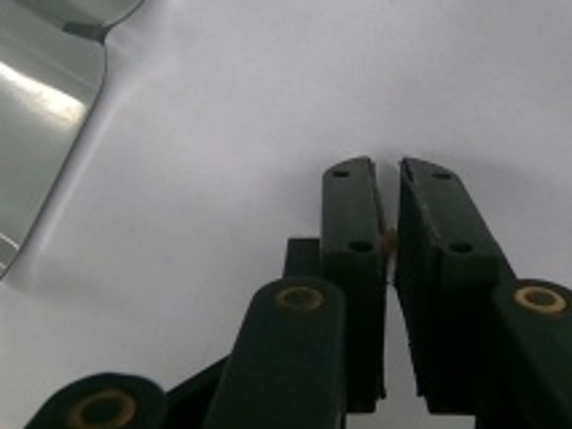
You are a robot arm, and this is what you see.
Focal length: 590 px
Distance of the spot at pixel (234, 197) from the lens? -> Around 11.5 centimeters.
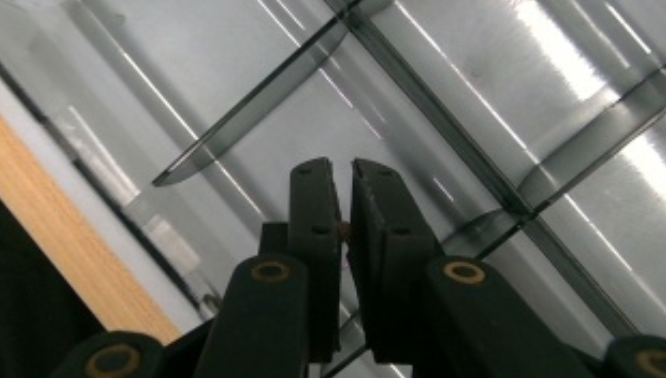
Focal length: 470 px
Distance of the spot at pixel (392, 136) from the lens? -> Around 12.4 centimeters.
